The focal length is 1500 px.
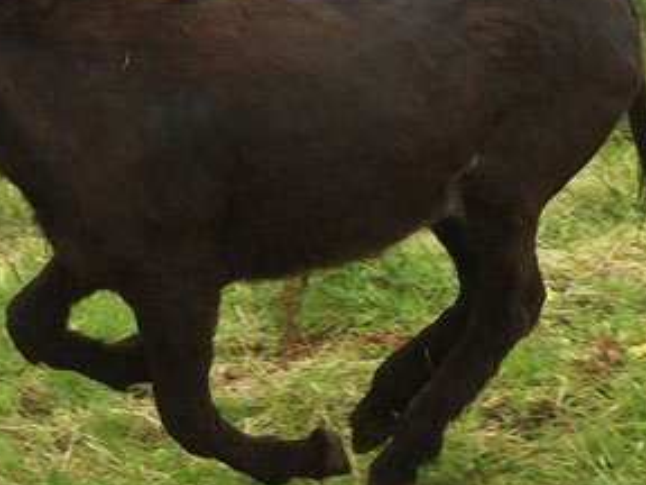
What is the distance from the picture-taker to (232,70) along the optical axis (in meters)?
3.88

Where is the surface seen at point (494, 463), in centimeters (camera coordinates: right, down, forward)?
(52, 67, 461)

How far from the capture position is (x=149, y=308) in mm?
3784

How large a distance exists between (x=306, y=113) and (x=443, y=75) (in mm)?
425

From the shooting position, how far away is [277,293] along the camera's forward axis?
596 cm

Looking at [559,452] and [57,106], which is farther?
[559,452]

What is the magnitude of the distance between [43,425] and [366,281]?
1.64m

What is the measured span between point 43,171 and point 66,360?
661 millimetres

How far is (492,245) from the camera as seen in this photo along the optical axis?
4.31 m

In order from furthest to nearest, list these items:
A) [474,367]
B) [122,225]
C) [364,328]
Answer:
[364,328] → [474,367] → [122,225]

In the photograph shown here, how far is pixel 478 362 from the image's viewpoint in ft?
14.4

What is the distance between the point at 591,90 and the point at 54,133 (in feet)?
5.22

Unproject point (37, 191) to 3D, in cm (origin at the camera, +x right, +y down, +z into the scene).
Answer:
(-73, -13, 380)

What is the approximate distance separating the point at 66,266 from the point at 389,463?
3.53ft

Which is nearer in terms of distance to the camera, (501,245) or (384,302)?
(501,245)

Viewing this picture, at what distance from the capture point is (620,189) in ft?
23.7

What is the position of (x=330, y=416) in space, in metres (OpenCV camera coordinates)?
(0.02, 0.58, 5.01)

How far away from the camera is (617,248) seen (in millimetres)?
6514

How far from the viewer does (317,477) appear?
13.7ft

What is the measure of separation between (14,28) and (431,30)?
114 cm

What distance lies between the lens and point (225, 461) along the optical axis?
3.98m

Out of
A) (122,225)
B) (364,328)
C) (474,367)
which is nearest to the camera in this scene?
(122,225)

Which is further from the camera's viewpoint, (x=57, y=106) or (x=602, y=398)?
(x=602, y=398)
